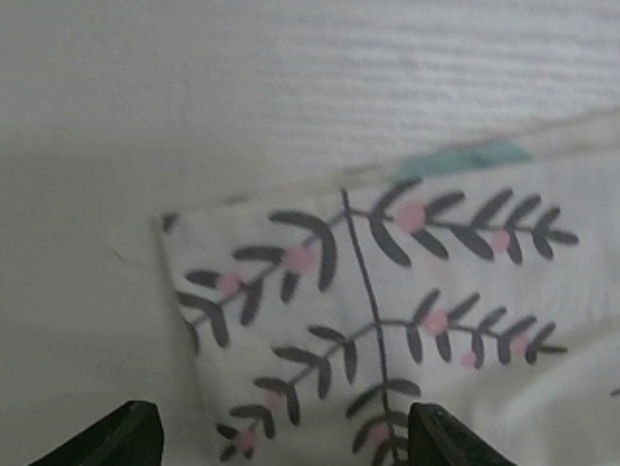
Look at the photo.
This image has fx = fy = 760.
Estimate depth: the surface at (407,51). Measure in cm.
Around 14.8 centimetres.
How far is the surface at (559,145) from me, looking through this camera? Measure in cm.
Around 15.5 centimetres.
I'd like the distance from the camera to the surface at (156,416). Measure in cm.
Around 14.5 centimetres.
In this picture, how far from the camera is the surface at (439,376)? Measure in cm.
Around 15.6 centimetres.
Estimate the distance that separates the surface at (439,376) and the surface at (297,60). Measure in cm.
Around 6.9 centimetres.
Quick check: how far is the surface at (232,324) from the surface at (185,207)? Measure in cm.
Around 2.5 centimetres.
